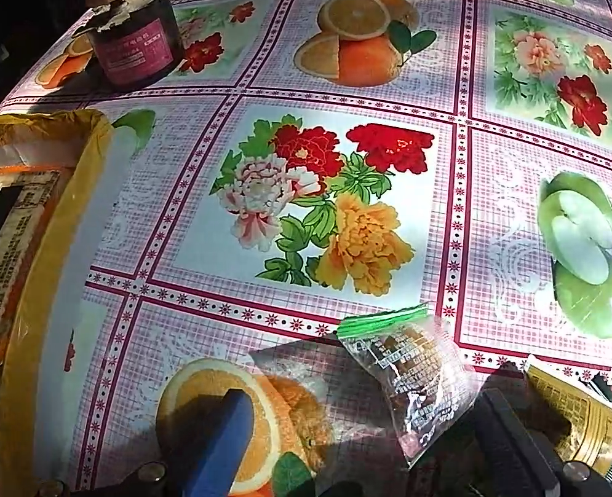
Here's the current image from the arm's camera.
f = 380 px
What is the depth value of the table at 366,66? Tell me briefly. Looks like 7.9 inches.
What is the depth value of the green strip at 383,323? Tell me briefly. Looks like 4.6 inches.
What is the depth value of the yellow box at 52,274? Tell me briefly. Looks like 4.9 inches.
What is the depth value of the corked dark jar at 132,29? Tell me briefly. Looks like 7.2 inches.
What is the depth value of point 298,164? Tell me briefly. Looks like 6.7 inches.
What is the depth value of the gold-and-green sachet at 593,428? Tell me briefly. Looks like 3.1 inches.
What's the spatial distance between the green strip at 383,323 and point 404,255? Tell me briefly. My estimate is 1.4 inches.
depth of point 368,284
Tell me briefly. I'd estimate 5.5 inches.
